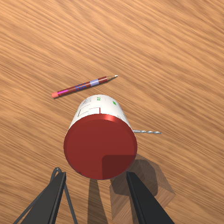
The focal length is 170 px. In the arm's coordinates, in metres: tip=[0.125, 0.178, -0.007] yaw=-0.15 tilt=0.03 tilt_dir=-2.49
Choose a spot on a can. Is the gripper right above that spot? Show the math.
Can: at (100, 139)
Spot straight below the gripper: (96, 145)
Gap right in the picture ≈ 0.003 m
Gap up in the picture ≈ 0.006 m
Picture right, in the arm's axes = (cos(yaw), sin(yaw)) = (cos(-0.15), sin(-0.15)) = (0.989, -0.149)
Picture up, in the arm's axes = (-sin(yaw), cos(yaw)) = (0.149, 0.989)
Move = gap right · picture right + gap up · picture up = 0.003 · (0.989, -0.149) + 0.006 · (0.149, 0.989) = (0.004, 0.005) m
Goal = tip + move = (0.125, 0.178) + (0.004, 0.005) = (0.129, 0.183) m
Distance to move = √(0.004² + 0.005²) = 0.006 m
Lined up (within 0.02 m)? 0.006 < 0.02, so yes
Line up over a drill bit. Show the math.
Drill bit: at (146, 131)
Spot straight below the gripper: (96, 145)
Gap right in the picture ≈ 0.079 m
Gap up in the picture ≈ -0.032 m (measured parallel to the ground, though from here the point appears above the landing spot)
Picture right, in the arm's axes = (cos(yaw), sin(yaw)) = (cos(-0.15), sin(-0.15)) = (0.989, -0.149)
Picture up, in the arm's axes = (-sin(yaw), cos(yaw)) = (0.149, 0.989)
Move = gap right · picture right + gap up · picture up = 0.079 · (0.989, -0.149) + (-0.032) · (0.149, 0.989) = (0.073, -0.043) m
Goal = tip + move = (0.125, 0.178) + (0.073, -0.043) = (0.198, 0.135) m
Distance to move = √(0.073² + (-0.043)²) = 0.085 m
Lined up to begin with (within 0.02 m)? 0.085 ≥ 0.02, so no
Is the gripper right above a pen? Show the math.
Pen: at (82, 86)
Spot straight below the gripper: (96, 145)
Gap right in the picture ≈ -0.022 m
Gap up in the picture ≈ 0.043 m
Picture right, in the arm's axes = (cos(yaw), sin(yaw)) = (cos(-0.15), sin(-0.15)) = (0.989, -0.149)
Picture up, in the arm's axes = (-sin(yaw), cos(yaw)) = (0.149, 0.989)
Move = gap right · picture right + gap up · picture up = -0.022 · (0.989, -0.149) + 0.043 · (0.149, 0.989) = (-0.015, 0.046) m
Goal = tip + move = (0.125, 0.178) + (-0.015, 0.046) = (0.110, 0.224) m
Distance to move = √((-0.015)² + 0.046²) = 0.048 m
Lined up (within 0.02 m)? 0.048 ≥ 0.02, so no
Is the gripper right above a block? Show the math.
Block: at (149, 179)
Spot straight below the gripper: (96, 145)
Gap right in the picture ≈ 0.069 m
Gap up in the picture ≈ -0.074 m
Picture right, in the arm's axes = (cos(yaw), sin(yaw)) = (cos(-0.15), sin(-0.15)) = (0.989, -0.149)
Picture up, in the arm's axes = (-sin(yaw), cos(yaw)) = (0.149, 0.989)
Move = gap right · picture right + gap up · picture up = 0.069 · (0.989, -0.149) + (-0.074) · (0.149, 0.989) = (0.057, -0.083) m
Goal = tip + move = (0.125, 0.178) + (0.057, -0.083) = (0.182, 0.095) m
Distance to move = √(0.057² + (-0.083)²) = 0.101 m
Lined up (within 0.02 m)? 0.101 ≥ 0.02, so no
